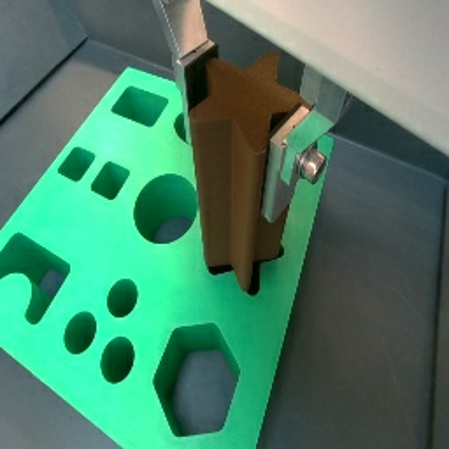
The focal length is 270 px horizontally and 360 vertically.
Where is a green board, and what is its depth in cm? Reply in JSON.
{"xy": [106, 314], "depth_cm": 18.2}
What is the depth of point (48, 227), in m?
0.215
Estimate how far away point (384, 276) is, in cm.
23.7
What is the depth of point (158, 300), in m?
0.185
